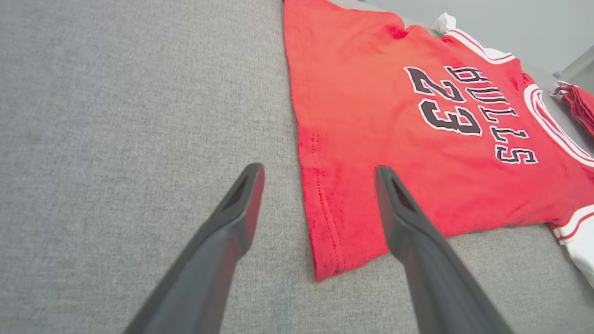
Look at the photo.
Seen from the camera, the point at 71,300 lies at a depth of 13.5 cm.
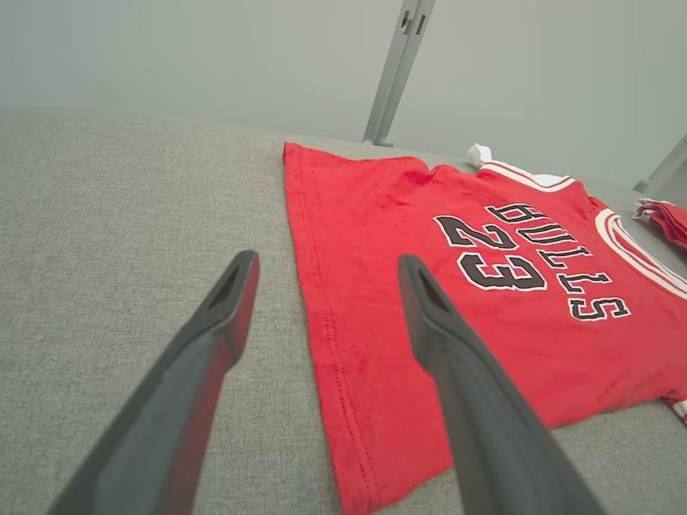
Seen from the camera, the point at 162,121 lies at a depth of 37.0 cm.
